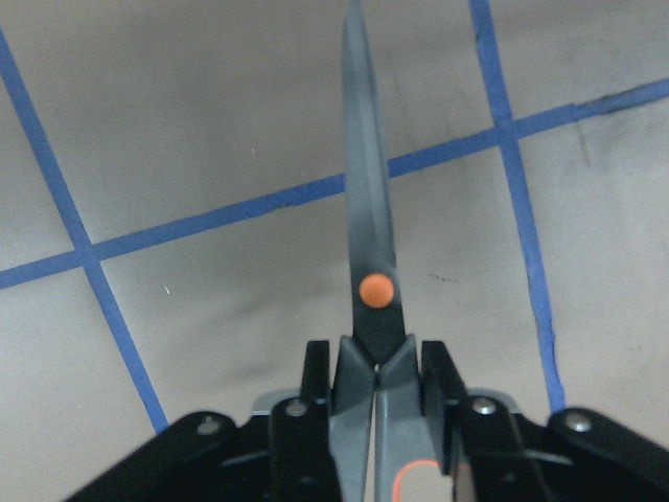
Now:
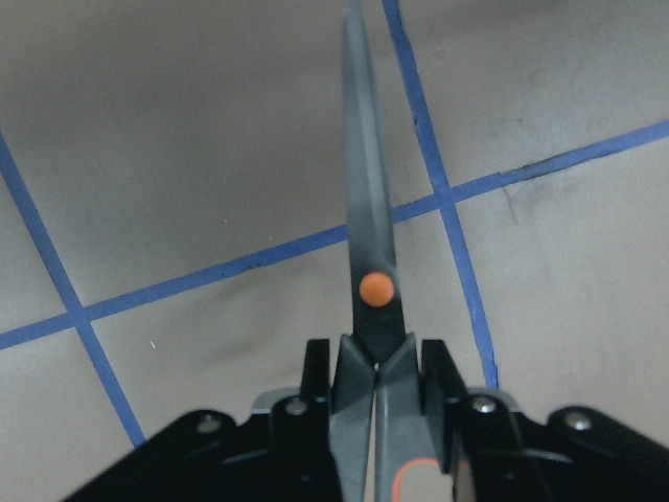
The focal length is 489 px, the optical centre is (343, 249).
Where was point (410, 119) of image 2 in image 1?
[471, 36]
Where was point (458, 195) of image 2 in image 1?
[522, 129]
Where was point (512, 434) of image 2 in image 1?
on the gripper
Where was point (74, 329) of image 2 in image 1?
[82, 269]
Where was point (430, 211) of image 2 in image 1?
[488, 148]
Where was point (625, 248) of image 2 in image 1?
out of view
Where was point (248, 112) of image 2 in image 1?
[282, 22]
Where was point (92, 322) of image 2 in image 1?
[102, 262]
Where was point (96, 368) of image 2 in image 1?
[105, 314]
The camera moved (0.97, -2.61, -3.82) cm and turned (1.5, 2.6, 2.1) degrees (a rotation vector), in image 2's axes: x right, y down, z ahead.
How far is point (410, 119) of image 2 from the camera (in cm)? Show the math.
Same point in image 1: (471, 36)
Lens distortion: small
With the camera's turn undone = (471, 36) rotated by (-1.5, -2.6, -2.1) degrees = (439, 49)
Shift in y = 49 - 119 = -70 px
Pixels from centre = 49 - 249 = -200 px
Depth = (focal length * move down - pixels from centre * move ahead) / shift = (489 * (-2.61) - (-200) * (-3.82)) / (-70) = (-1276.29 - 764) / (-70) = -2040.29 / (-70) = 29.1 cm
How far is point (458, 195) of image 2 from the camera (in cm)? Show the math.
Same point in image 1: (522, 129)
Lens distortion: small
With the camera's turn undone = (522, 129) rotated by (-1.5, -2.6, -2.1) degrees = (492, 138)
Shift in y = 138 - 195 = -57 px
Pixels from centre = 138 - 249 = -111 px
Depth = (focal length * move down - pixels from centre * move ahead) / shift = (489 * (-2.61) - (-111) * (-3.82)) / (-57) = (-1276.29 - 424.02) / (-57) = -1700.31 / (-57) = 29.8 cm
